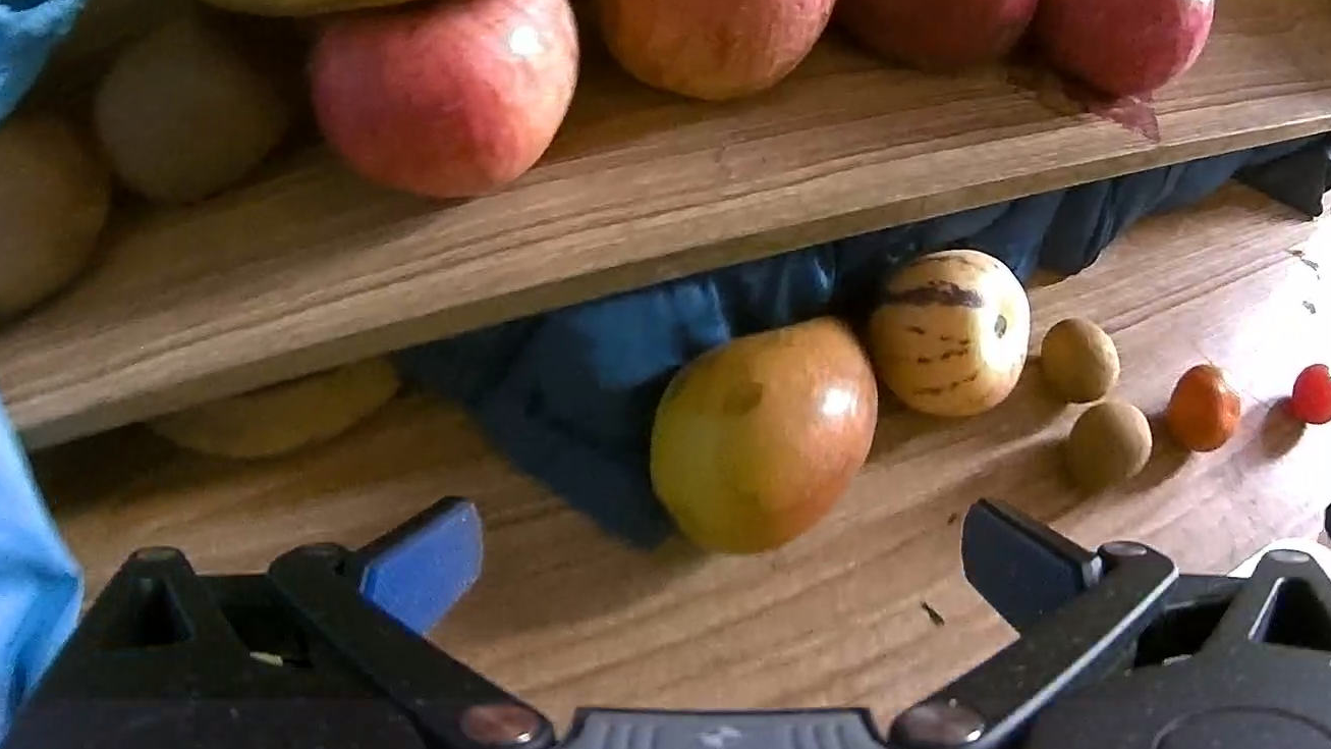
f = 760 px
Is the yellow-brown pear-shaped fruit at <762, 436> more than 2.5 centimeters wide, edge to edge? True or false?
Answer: True.
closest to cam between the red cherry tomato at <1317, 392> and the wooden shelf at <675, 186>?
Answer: The wooden shelf.
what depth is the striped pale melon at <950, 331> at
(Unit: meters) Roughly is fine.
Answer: 0.19 meters.
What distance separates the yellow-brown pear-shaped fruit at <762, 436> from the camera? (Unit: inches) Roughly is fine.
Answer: 7 inches.
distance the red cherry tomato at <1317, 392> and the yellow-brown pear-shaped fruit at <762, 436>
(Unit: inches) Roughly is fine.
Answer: 9 inches.
